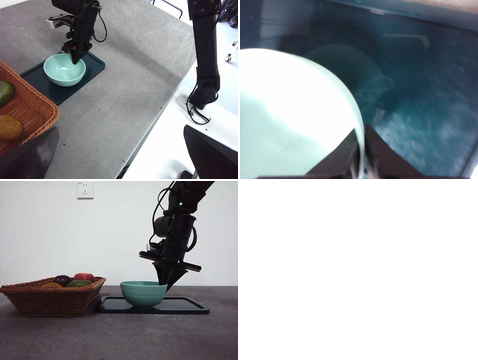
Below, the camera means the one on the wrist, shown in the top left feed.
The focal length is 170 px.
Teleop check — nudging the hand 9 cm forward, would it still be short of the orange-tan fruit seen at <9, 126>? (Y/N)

Y

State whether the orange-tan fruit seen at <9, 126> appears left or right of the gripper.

left

